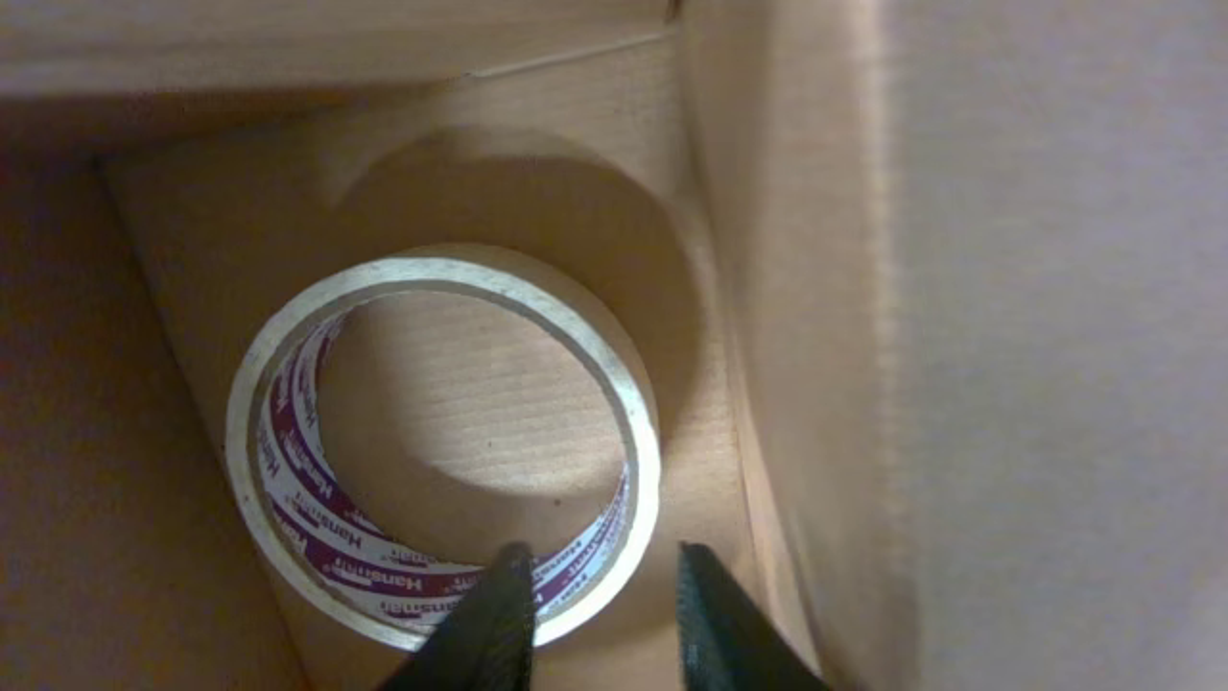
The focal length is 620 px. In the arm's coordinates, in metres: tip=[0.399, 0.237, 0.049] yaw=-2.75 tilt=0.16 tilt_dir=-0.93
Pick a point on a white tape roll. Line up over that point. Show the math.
White tape roll: at (386, 588)
Spot straight below the gripper: (618, 424)
Gap right in the picture ≈ -0.052 m
Gap up in the picture ≈ -0.035 m
Picture right, in the arm's axes = (cos(yaw), sin(yaw)) = (cos(-2.75), sin(-2.75)) = (-0.924, -0.382)
Picture up, in the arm's axes = (-sin(yaw), cos(yaw)) = (0.382, -0.924)
Move = gap right × picture right + gap up × picture up = -0.052 × (-0.924, -0.382) + (-0.035) × (0.382, -0.924) = (0.035, 0.052) m
Goal = tip + move = (0.399, 0.237) + (0.035, 0.052) = (0.434, 0.289) m
Length of the move = √(0.035² + 0.052²) = 0.063 m
Already lined up (within 0.02 m)? 0.063 ≥ 0.02, so no
